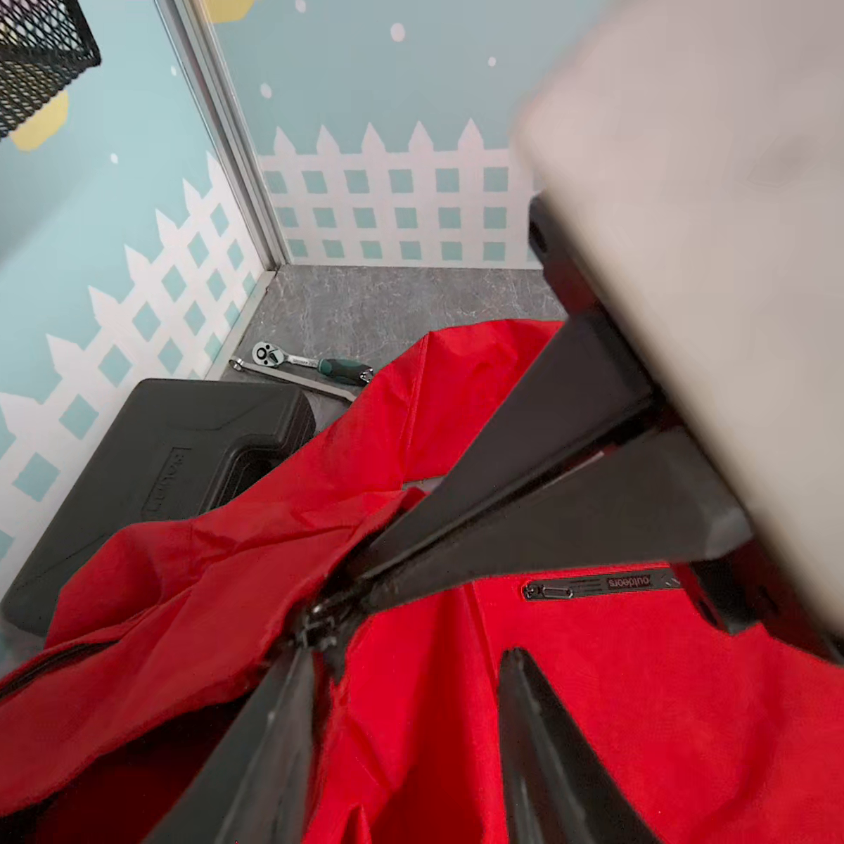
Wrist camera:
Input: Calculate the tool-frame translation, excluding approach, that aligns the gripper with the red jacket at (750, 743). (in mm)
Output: In gripper coordinates, pointing the fingers straight at the red jacket at (750, 743) calls for a shift of 218 mm to the right and 220 mm down.
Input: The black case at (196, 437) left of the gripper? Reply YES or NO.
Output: YES
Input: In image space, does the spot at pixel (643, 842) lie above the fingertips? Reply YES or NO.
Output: NO.
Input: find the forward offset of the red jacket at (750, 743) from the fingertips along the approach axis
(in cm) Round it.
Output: 11 cm from the fingertips.
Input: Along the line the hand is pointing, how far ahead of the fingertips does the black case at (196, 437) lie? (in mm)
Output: About 322 mm.
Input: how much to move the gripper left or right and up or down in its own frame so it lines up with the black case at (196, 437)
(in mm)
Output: Move 193 mm to the left and 134 mm down.
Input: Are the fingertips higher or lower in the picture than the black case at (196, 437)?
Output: The fingertips are lower in the picture.
